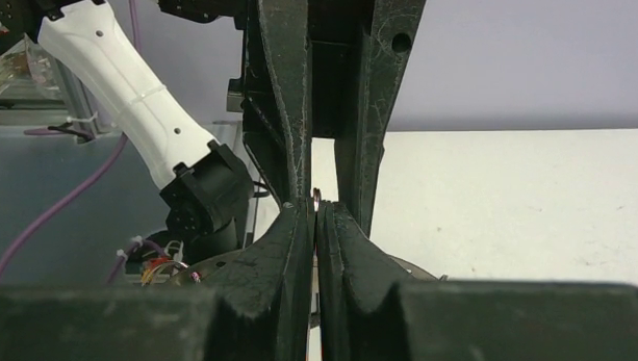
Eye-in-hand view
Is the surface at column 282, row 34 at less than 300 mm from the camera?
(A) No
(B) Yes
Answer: (B) Yes
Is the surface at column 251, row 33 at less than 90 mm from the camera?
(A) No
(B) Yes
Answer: (A) No
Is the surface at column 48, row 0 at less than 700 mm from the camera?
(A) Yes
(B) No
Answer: (A) Yes
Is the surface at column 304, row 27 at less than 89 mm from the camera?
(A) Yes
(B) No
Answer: (B) No
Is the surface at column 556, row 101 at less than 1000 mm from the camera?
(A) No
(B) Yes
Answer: (B) Yes
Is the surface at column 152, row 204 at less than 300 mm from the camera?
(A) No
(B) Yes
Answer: (A) No
